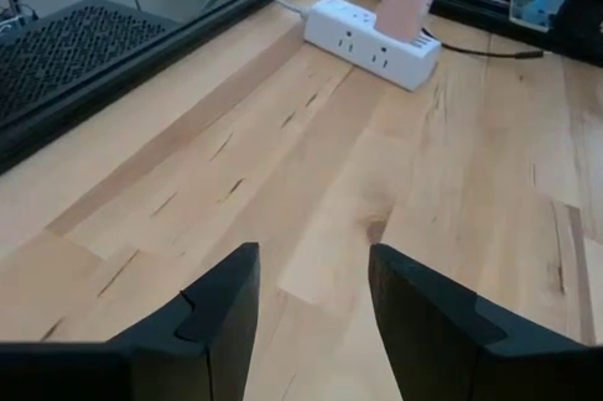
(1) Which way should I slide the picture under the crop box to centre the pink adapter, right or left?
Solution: left
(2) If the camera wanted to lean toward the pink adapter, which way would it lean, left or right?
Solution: right
